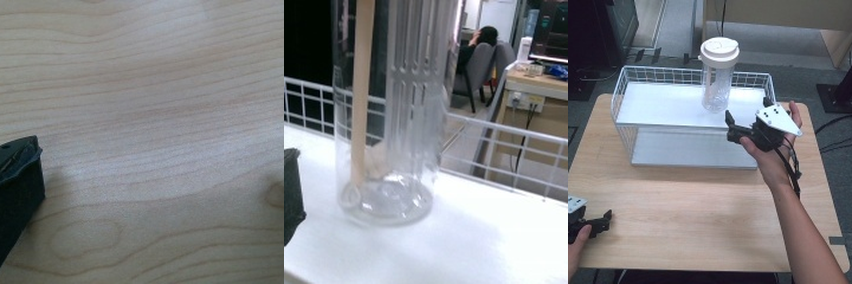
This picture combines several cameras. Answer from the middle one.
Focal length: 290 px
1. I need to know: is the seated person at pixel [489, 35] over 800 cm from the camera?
no
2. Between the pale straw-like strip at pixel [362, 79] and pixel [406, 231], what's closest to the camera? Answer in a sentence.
Between the pale straw-like strip at pixel [362, 79] and pixel [406, 231], the one that comes first in depth is the pale straw-like strip at pixel [362, 79].
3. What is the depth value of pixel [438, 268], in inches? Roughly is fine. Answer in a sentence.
From where the picture was taken, pixel [438, 268] is about 6 in away.
